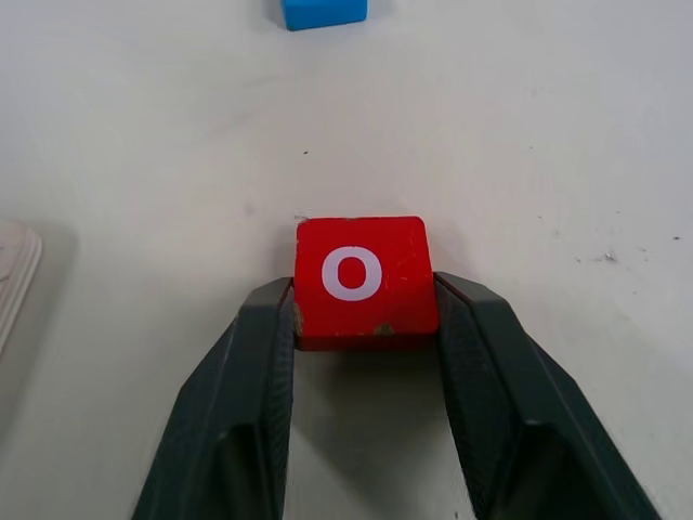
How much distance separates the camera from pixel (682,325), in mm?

About 103 mm.

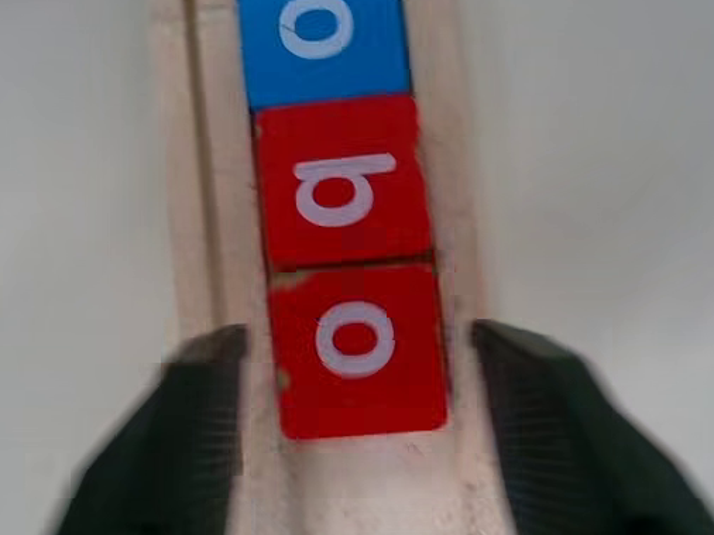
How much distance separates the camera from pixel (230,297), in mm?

About 115 mm.

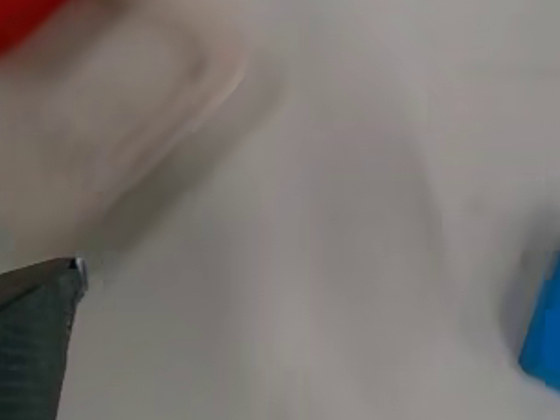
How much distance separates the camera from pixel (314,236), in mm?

About 144 mm.

